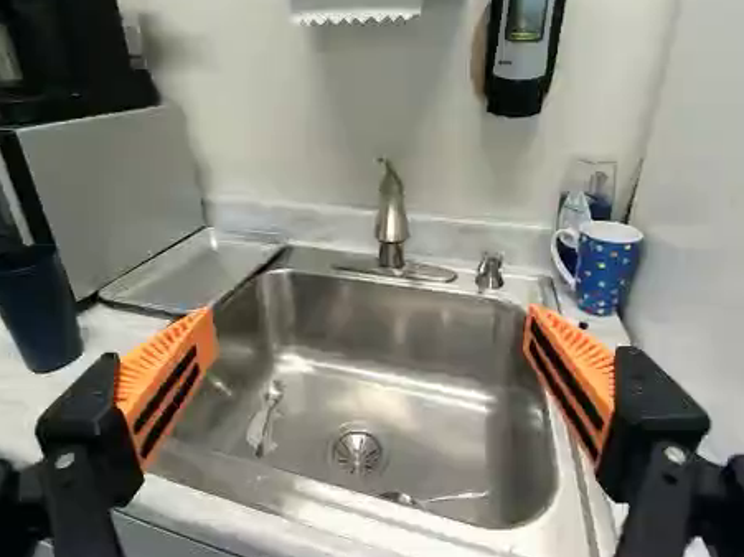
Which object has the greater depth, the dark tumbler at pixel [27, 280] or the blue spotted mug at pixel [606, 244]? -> The blue spotted mug is more distant.
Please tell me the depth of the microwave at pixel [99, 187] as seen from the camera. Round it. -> Its depth is about 68 cm.
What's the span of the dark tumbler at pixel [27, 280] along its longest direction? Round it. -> 18 cm or so.
